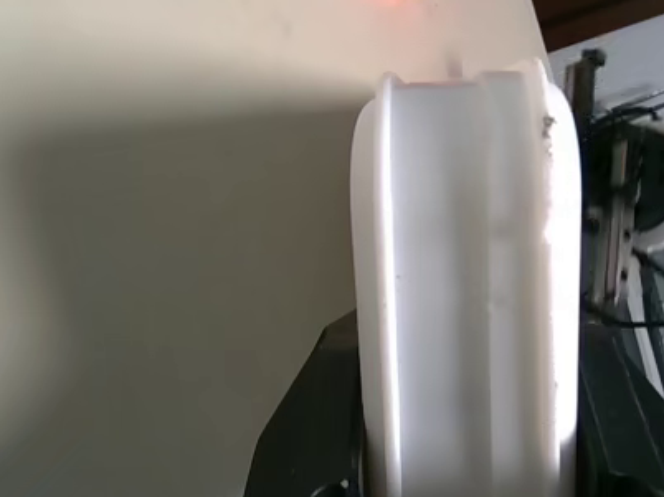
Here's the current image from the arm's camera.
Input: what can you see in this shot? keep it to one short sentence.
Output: a white rounded plastic-looking object between dark gripper fingers, a pale surface with a shadow, and some metal parts and cables at the right.
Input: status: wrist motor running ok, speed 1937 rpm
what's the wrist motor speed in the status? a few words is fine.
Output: 1937 rpm
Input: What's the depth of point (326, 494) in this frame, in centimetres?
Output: 7.5 centimetres
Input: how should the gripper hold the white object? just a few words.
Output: gently, by its two sides
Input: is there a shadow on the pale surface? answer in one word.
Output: yes
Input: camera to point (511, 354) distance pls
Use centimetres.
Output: 7.9 centimetres
